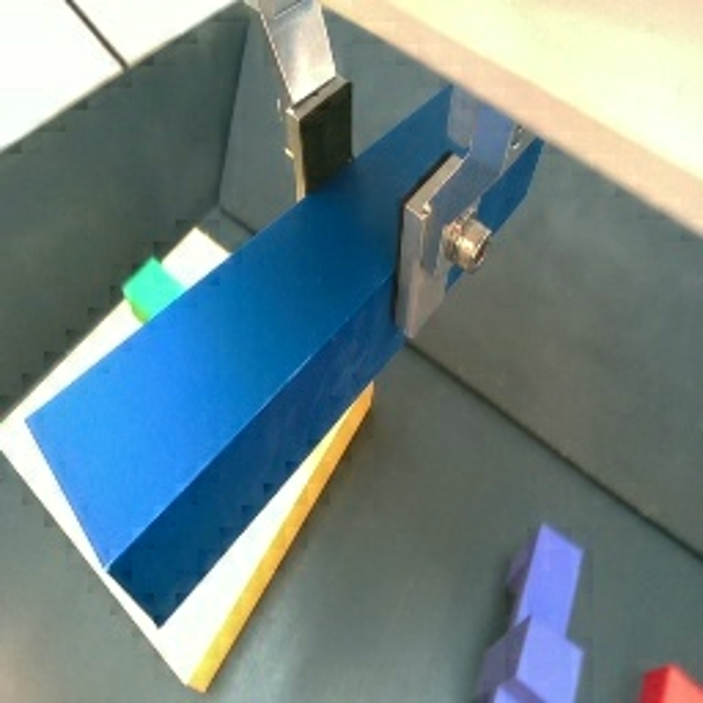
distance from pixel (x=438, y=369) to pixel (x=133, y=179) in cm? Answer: 35.6 centimetres
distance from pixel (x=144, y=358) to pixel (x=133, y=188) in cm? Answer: 41.5 centimetres
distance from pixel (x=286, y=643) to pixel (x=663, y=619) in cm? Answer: 30.5 centimetres
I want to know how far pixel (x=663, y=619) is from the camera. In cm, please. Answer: 34.6 centimetres
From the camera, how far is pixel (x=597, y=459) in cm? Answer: 38.9 centimetres
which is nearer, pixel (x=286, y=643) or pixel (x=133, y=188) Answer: pixel (x=286, y=643)
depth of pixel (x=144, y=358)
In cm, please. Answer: 10.3 centimetres
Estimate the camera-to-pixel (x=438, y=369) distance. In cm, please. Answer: 45.1 centimetres
